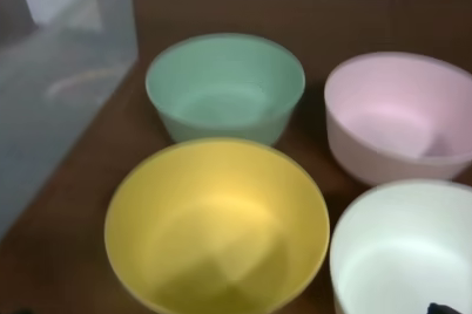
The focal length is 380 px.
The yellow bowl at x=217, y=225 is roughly 12 cm across.
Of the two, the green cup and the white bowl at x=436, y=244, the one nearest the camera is the white bowl.
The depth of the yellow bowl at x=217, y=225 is 26 cm.
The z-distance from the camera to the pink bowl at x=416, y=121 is 32 cm.
